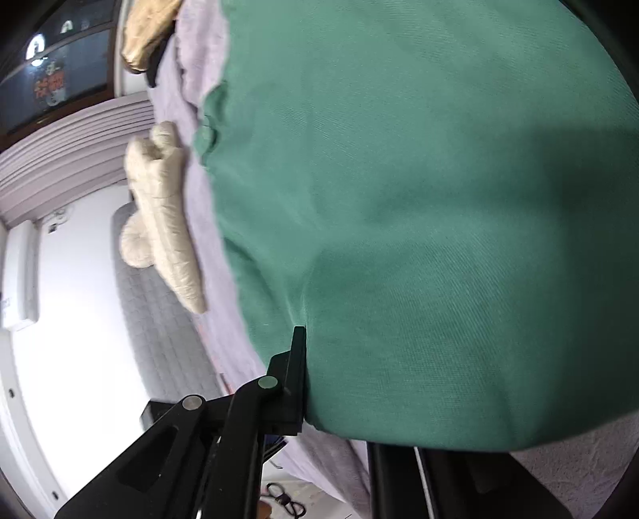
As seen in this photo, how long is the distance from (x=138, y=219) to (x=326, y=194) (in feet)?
4.859

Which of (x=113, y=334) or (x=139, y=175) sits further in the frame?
(x=113, y=334)

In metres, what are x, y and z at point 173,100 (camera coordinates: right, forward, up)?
(-0.289, 0.357, 0.356)

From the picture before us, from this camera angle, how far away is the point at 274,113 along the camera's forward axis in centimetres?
12.5

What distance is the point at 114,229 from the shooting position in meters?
1.260

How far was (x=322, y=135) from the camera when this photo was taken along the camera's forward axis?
0.104 m

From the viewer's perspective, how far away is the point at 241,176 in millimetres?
180

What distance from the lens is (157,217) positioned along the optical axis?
348 millimetres

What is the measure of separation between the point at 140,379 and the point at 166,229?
1.162 meters

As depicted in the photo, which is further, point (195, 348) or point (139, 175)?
point (195, 348)

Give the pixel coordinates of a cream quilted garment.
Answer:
[168, 223]

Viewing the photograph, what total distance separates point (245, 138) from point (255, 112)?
0.077 ft

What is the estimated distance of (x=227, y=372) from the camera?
25.35 inches

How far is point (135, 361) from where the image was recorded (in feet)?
3.329

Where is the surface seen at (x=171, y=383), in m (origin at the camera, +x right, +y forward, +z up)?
(-0.714, 1.002, -0.565)

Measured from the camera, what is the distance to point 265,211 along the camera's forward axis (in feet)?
0.547

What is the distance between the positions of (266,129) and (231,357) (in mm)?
482

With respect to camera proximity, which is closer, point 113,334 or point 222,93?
point 222,93
